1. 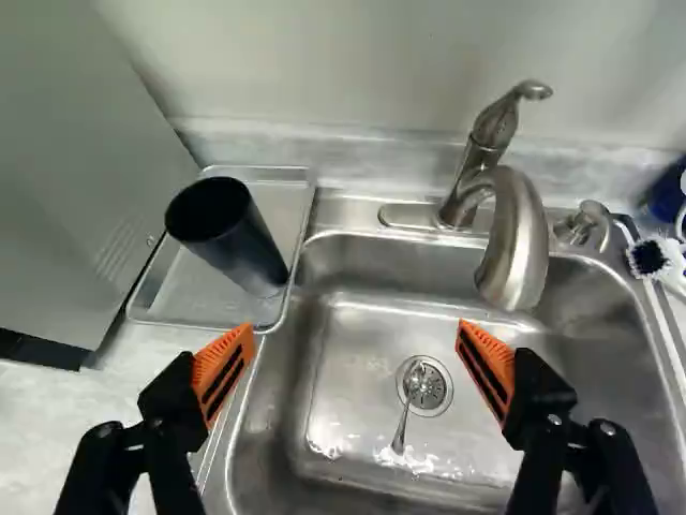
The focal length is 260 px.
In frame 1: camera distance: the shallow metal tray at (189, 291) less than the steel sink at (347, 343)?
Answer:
yes
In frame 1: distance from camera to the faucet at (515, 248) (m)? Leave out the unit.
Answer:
0.195
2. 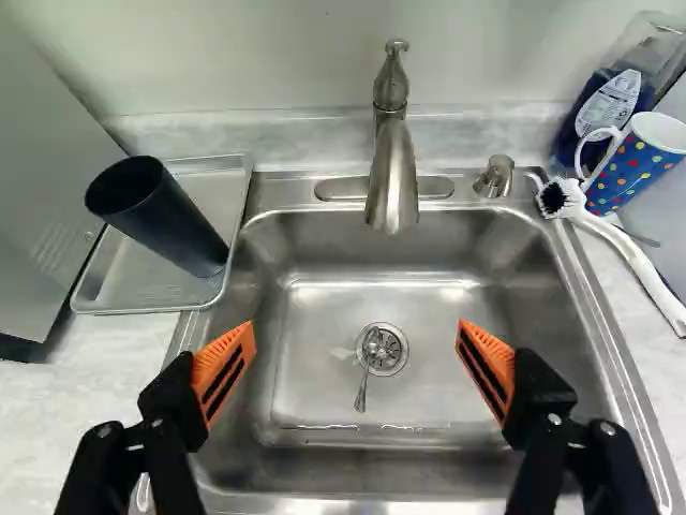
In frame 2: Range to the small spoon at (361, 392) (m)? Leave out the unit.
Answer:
0.517
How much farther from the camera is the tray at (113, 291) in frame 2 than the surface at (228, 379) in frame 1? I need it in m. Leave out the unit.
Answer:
0.254
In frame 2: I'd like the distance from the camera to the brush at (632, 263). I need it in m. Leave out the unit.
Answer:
0.374
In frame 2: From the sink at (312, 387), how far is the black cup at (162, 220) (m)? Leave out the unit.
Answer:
0.400
